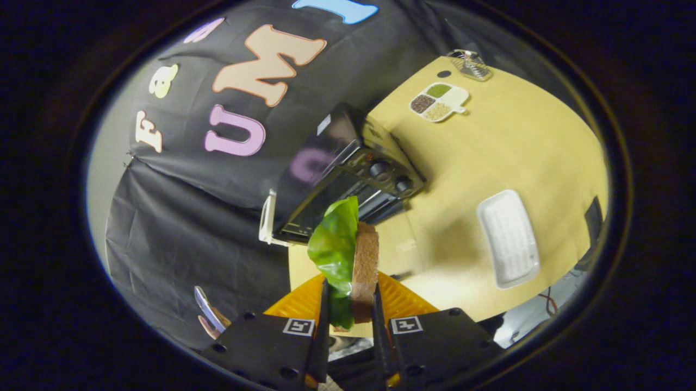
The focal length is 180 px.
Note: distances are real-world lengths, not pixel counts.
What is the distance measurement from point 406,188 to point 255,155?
29.44 inches

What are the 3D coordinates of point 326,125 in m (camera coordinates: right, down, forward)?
(-0.059, -0.202, 0.370)

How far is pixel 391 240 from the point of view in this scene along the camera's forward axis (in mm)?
392

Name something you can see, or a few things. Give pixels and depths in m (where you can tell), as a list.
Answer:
- small wire rack (472, 65)
- black toaster oven (348, 174)
- tan table (505, 157)
- white rectangular tray (508, 238)
- green lettuce leaf (335, 244): 0.118 m
- orange ribbed plate (402, 301): 0.088 m

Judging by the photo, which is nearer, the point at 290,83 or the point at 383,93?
the point at 290,83

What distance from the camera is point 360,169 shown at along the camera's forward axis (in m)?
0.27

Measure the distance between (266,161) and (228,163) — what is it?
0.22 metres

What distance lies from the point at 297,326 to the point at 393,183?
0.942 feet

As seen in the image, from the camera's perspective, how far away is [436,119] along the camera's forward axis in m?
0.38

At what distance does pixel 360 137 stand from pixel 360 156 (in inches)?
1.36

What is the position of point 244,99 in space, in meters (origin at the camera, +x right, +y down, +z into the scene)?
(-0.410, -0.453, 0.470)

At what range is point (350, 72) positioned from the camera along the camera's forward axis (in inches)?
18.55

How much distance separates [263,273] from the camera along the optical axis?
0.90 meters

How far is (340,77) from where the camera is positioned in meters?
0.49

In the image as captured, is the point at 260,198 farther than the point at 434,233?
Yes

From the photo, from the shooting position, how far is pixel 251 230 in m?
0.96

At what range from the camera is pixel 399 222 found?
1.296 ft

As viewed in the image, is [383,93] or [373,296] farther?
[383,93]
